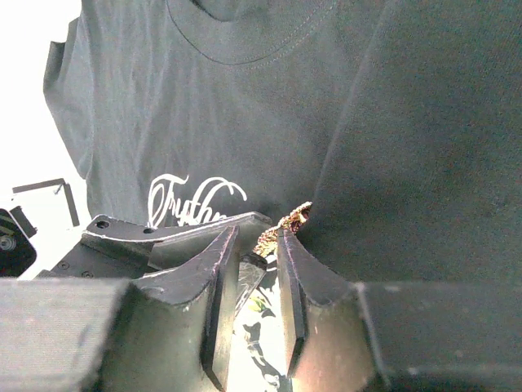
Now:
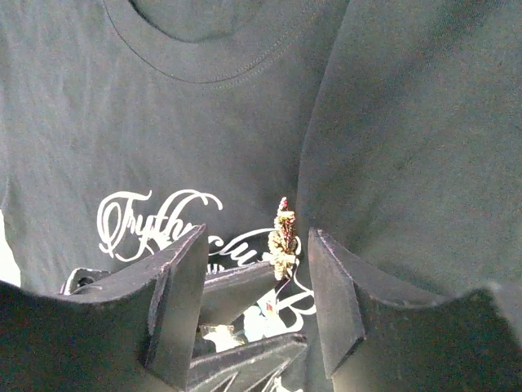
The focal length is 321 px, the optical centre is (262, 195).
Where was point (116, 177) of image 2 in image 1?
[164, 159]
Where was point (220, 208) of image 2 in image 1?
[244, 199]
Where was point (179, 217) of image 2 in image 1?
[209, 205]
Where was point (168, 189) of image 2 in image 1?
[202, 175]
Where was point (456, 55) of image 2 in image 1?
out of view
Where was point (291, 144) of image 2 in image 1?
[316, 135]
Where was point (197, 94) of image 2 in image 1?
[232, 77]
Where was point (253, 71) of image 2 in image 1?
[283, 50]
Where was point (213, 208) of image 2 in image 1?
[238, 198]
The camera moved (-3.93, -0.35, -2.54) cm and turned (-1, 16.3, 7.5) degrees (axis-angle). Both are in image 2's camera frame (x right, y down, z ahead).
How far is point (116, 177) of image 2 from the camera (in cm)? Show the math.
Same point in image 1: (164, 159)
Lens distortion: small
Without the rotation = (164, 159) rotated by (1, -16.3, -7.5) degrees = (46, 169)
Parallax in x = 46 - 116 = -70 px
Pixels from centre = 46 - 262 = -216 px
Depth = (focal length * move right - pixels from centre * move ahead) / parallax = (321 * (-3.93) - (-216) * (-2.54)) / (-70) = (-1261.53 - 548.64) / (-70) = -1810.17 / (-70) = 25.9 cm
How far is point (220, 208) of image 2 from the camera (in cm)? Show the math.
Same point in image 1: (244, 199)
Lens distortion: small
Without the rotation = (244, 199) rotated by (1, -16.3, -7.5) degrees = (149, 202)
Parallax in x = 149 - 220 = -71 px
Pixels from centre = 149 - 262 = -113 px
Depth = (focal length * move right - pixels from centre * move ahead) / parallax = (321 * (-3.93) - (-113) * (-2.54)) / (-71) = (-1261.53 - 287.02) / (-71) = -1548.55 / (-71) = 21.8 cm
